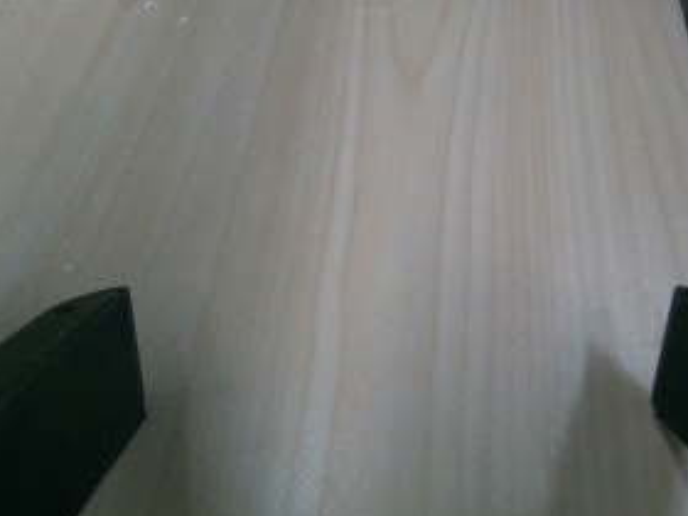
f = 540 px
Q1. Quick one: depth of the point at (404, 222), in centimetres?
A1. Roughly 11.9 centimetres.

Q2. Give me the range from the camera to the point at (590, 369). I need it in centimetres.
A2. Roughly 10.4 centimetres from the viewpoint.

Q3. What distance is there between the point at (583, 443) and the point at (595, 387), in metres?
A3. It's about 0.012 metres.

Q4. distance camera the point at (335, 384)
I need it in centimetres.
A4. 10.2 centimetres or so.

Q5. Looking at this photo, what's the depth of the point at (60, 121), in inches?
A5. It's about 5.1 inches away.

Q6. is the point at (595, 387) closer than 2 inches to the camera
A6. no

